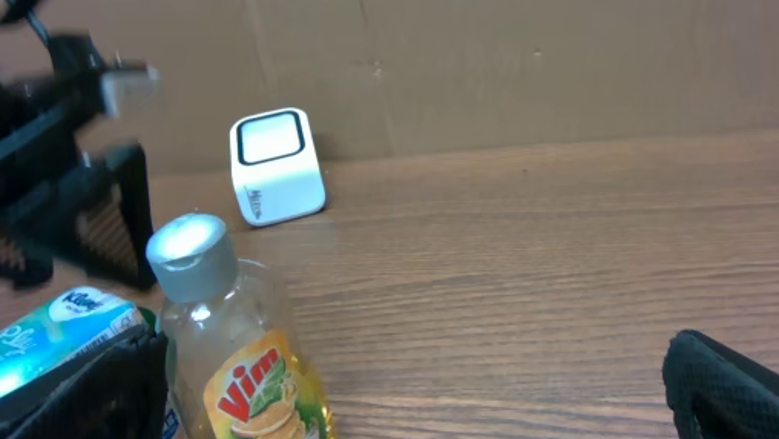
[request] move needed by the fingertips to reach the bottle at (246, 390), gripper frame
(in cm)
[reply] left: 7.9 / down: 10.4 / forward: 8.3
